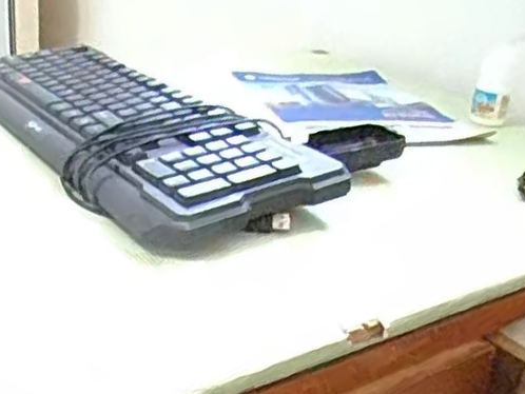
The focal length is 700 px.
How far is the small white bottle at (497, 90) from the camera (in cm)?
76.9
